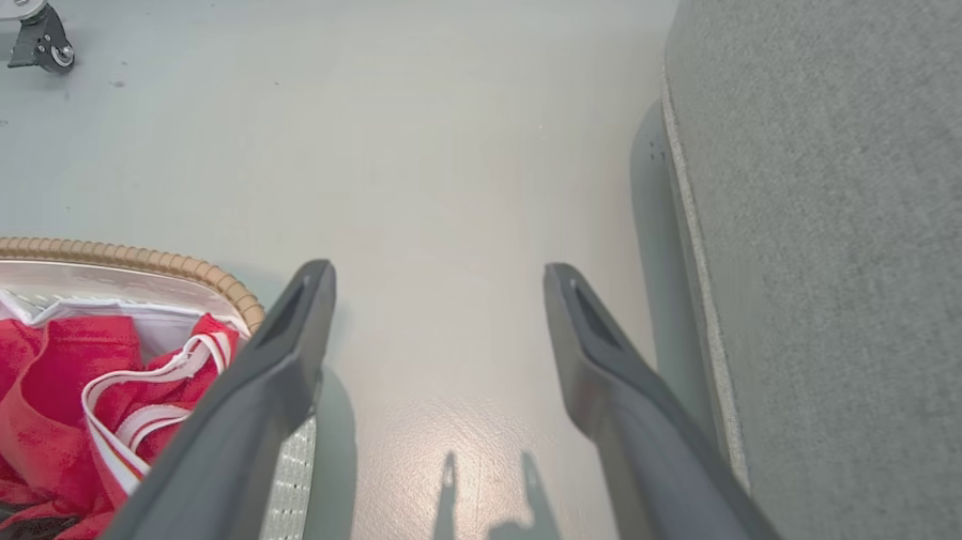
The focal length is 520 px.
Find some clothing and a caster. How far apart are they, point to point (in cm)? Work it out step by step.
Clothing: at (64, 415), depth ≈ 26.4 cm
Caster: at (41, 49), depth ≈ 51.4 cm
Gap in the image plane ≈ 34.2 cm
Depth gap = 51.4 - 26.4 = 25.0 cm
Distance = sqrt(gap in the image plane^2 + depth gap^2) = sqrt(34.2^2 + 25.0^2) = 42.4 cm
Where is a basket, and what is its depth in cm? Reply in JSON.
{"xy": [46, 268], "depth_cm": 29.0}
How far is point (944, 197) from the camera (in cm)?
12.7
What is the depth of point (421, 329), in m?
0.387
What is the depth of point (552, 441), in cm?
34.3
